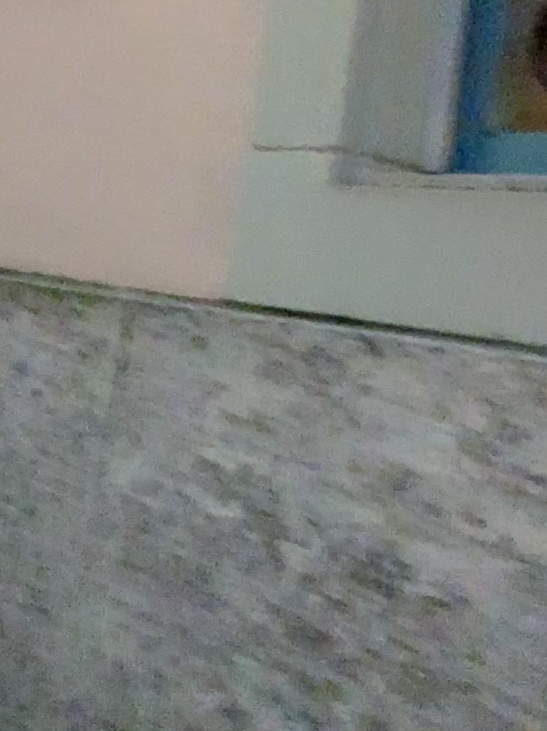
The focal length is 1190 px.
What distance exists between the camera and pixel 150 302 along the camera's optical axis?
4.60ft

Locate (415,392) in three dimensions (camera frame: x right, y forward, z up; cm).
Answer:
(13, 112, -2)

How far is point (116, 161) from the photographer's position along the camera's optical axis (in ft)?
4.86

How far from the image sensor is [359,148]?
124 cm

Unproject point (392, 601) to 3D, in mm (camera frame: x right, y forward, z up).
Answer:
(109, 1126, -214)

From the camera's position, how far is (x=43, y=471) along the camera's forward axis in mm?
1500

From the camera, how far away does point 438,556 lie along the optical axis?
1095 mm

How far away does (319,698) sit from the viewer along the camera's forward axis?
3.86 ft

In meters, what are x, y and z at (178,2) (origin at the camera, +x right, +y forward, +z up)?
(-0.12, 1.42, 0.44)

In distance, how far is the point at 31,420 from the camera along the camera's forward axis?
1.52 m

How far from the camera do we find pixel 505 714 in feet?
3.40

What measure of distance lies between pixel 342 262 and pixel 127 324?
1.03 feet

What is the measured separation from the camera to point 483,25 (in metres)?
1.30

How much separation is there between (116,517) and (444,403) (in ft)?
1.54
